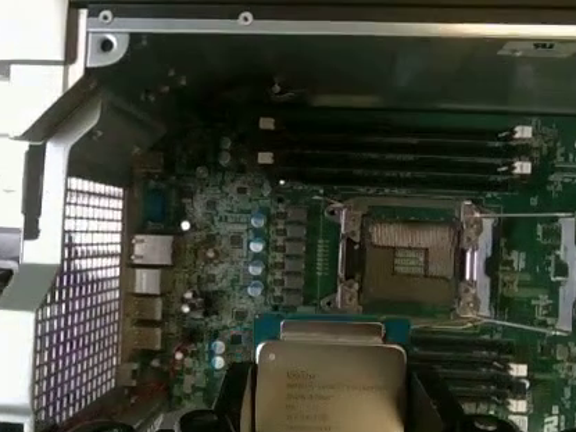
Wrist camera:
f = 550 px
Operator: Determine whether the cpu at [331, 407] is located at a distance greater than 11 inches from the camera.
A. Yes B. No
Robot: B.
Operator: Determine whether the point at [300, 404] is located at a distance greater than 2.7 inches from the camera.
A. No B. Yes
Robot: B.
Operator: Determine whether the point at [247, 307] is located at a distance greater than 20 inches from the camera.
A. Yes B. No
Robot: B.
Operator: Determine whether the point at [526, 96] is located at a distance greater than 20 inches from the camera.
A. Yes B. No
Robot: B.
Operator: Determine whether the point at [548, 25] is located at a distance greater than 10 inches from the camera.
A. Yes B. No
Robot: B.
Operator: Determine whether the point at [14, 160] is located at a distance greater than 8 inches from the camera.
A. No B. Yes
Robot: B.
